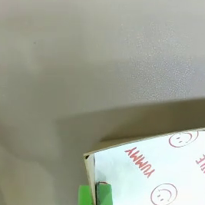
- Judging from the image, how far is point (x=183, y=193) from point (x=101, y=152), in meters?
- Around 0.061 m.
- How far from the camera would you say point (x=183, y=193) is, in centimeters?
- I'd estimate 16.1 cm.
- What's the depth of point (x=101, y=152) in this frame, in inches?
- It's 5.8 in away.
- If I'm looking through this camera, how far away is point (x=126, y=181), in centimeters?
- Estimated at 15.3 cm.
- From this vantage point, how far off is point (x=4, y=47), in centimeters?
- The camera is 13.4 cm from point (x=4, y=47).
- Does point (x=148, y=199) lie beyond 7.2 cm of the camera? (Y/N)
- Y.
